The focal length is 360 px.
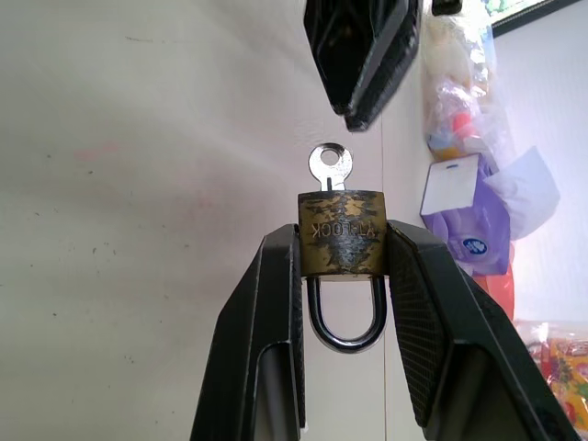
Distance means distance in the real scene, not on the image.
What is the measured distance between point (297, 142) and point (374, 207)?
0.478 ft

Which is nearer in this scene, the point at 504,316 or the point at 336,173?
the point at 504,316

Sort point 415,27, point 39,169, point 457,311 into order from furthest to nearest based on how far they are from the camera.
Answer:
point 39,169
point 415,27
point 457,311

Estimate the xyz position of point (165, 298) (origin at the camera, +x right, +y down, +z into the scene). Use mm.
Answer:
(-52, 33, 151)

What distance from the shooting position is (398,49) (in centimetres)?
9.6

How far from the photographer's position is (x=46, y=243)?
12.2 cm

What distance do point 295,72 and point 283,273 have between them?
20.2 centimetres

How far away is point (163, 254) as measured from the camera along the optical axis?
155 millimetres

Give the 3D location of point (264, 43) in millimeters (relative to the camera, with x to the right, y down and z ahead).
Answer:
(-16, -110, 226)

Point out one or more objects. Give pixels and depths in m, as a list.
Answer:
- brass padlock (340, 232): 0.091 m
- silvery key (329, 165): 0.101 m

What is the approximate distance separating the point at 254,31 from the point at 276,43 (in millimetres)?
19

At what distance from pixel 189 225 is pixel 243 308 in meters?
0.109

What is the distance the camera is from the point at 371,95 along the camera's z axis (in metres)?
0.098

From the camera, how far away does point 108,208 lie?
14.0 centimetres

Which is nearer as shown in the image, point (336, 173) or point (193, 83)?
point (336, 173)

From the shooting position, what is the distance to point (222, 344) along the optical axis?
0.200 feet

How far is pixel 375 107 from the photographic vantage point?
0.331 feet

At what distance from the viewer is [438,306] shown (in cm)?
6.2
